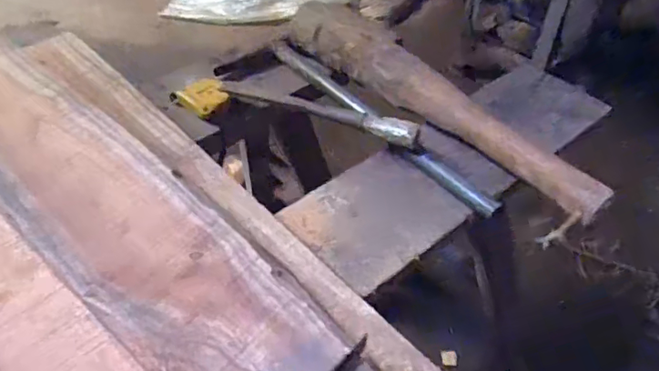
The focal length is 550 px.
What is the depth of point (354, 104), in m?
0.649
